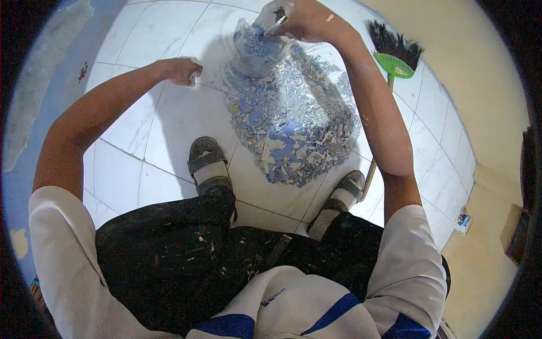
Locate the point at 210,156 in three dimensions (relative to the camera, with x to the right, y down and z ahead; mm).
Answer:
(-165, -40, 470)

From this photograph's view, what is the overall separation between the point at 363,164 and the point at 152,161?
71.7 cm

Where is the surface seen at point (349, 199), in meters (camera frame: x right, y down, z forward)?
(0.275, 0.096, 0.540)

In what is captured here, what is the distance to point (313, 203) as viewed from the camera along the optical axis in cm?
56.9

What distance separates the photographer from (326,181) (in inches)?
21.71

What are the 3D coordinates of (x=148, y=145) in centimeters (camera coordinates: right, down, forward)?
(-39.2, -8.2, 46.4)

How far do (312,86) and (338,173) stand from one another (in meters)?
0.287

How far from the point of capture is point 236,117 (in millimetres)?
470

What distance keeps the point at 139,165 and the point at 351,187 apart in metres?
0.731

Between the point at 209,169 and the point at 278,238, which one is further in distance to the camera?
the point at 209,169

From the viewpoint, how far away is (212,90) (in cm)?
44.4

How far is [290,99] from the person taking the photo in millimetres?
460

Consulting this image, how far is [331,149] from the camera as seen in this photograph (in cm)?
50.1

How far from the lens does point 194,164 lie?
47.4cm

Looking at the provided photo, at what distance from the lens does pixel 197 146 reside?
46.5 cm

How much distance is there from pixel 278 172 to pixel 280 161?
36mm

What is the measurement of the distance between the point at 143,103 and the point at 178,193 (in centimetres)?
32.4

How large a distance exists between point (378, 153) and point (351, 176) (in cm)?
31.7

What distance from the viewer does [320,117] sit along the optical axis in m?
0.461
